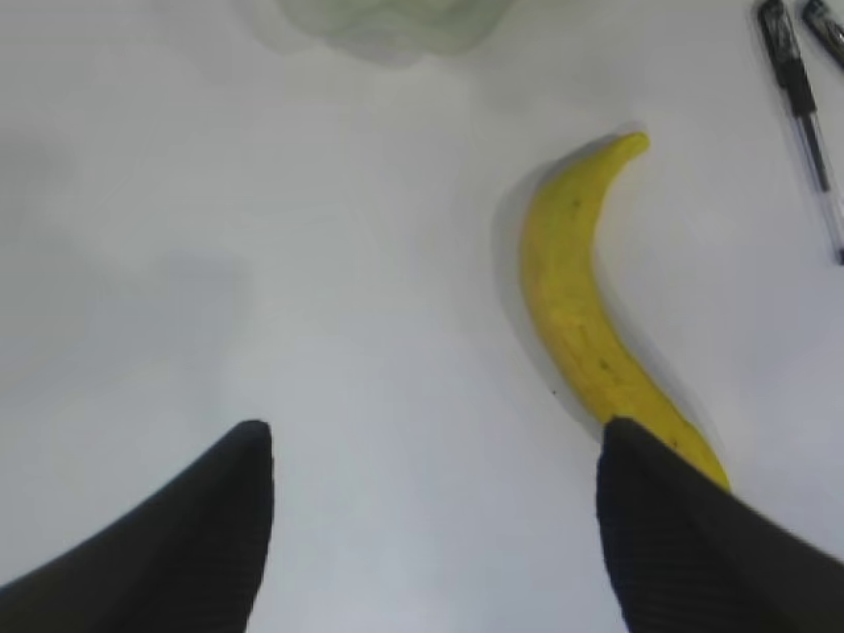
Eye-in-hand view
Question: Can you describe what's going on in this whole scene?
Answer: A yellow banana lies on a plain whitish surface, with a black-capped pen and part of another dark, slim object near the top right corner. Something pale green is partly visible at the top edge. Two dark gripper fingers reach in from the bottom of the view.

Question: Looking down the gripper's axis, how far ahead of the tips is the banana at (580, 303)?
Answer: 18.9 cm

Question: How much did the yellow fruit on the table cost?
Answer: I can't tell its price from the photo.

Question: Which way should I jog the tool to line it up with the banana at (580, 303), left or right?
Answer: right

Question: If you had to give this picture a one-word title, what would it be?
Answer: Banana

